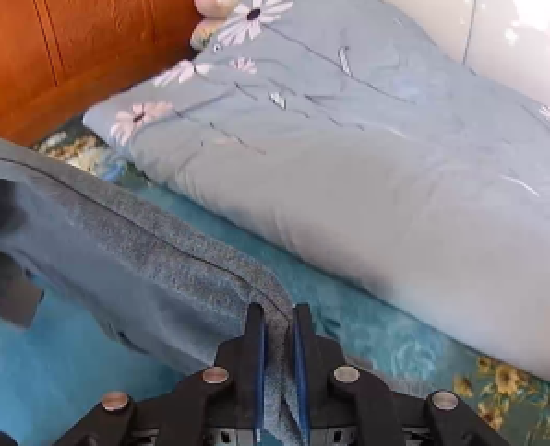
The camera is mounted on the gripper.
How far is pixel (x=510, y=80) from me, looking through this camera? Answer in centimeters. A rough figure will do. 54
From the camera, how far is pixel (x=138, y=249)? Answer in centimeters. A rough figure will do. 12
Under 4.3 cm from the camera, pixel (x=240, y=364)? no
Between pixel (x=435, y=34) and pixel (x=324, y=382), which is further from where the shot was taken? pixel (x=435, y=34)
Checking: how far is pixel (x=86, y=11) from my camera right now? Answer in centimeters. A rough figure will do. 53
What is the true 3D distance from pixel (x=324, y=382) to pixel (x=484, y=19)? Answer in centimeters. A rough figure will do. 80
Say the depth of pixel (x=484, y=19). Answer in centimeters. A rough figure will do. 50
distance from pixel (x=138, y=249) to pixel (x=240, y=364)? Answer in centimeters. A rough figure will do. 7
